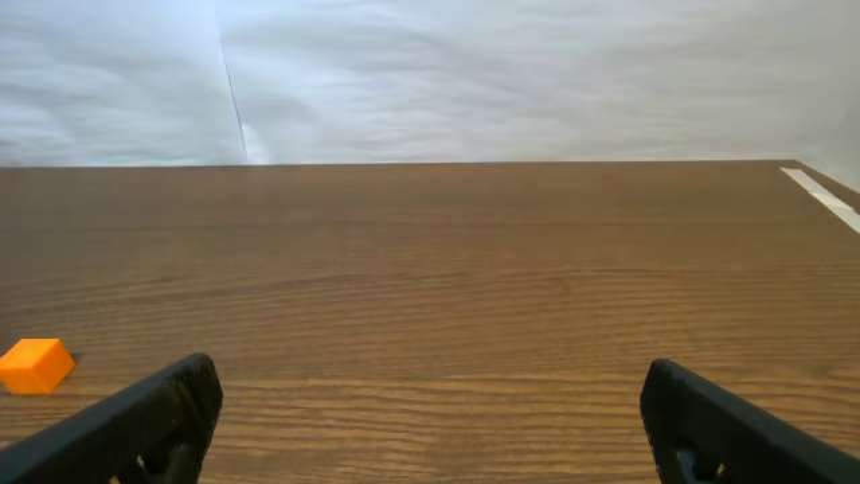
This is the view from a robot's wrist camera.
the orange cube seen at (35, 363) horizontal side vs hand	Left.
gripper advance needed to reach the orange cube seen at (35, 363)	14.1 centimeters.
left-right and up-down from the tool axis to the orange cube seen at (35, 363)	26.5 centimeters left / 13.3 centimeters down.
